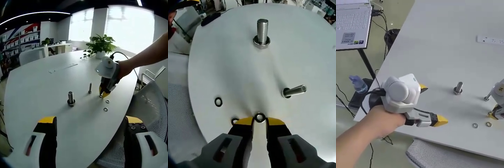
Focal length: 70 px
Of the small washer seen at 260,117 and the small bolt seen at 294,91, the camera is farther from the small washer.
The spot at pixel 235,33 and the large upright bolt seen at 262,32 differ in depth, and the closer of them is the large upright bolt seen at 262,32.
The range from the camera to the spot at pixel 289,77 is 0.132 m.
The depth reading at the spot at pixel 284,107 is 0.121 m.
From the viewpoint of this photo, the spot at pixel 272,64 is 0.141 m away.
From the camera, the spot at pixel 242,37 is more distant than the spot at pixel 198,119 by 0.035 m.
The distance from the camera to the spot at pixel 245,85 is 0.136 m.
